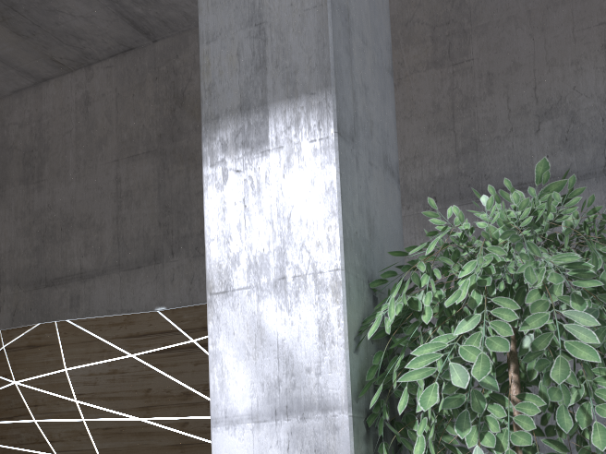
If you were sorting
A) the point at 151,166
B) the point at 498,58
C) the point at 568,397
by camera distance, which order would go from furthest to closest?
the point at 151,166 > the point at 498,58 > the point at 568,397

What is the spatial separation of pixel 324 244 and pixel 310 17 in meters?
0.61

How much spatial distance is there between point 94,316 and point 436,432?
510 cm

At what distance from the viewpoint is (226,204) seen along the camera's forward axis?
7.39 feet

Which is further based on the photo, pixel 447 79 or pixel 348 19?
pixel 447 79

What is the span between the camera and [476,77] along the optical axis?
5.78 m

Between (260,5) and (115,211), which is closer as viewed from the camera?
(260,5)

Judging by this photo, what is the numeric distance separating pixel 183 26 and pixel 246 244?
5.08 meters

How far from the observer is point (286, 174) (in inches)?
86.2

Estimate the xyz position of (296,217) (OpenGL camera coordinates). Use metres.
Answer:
(-0.02, 0.02, -2.14)

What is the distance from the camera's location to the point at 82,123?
7.28 m

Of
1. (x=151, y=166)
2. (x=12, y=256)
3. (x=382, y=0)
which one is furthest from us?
(x=12, y=256)

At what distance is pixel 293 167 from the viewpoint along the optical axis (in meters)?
2.19

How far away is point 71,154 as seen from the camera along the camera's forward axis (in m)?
7.25

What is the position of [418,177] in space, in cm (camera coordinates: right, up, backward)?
(79, 32, -577)

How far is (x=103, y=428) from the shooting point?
243 inches

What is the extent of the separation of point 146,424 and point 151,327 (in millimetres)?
771

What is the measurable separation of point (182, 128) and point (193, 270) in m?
1.19

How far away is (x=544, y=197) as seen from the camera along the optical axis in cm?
208

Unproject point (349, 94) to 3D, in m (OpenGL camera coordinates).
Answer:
(0.12, 0.34, -2.30)

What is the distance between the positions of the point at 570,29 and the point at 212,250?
13.3 feet

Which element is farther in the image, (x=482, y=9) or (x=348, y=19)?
(x=482, y=9)

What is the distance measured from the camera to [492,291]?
1.96 meters
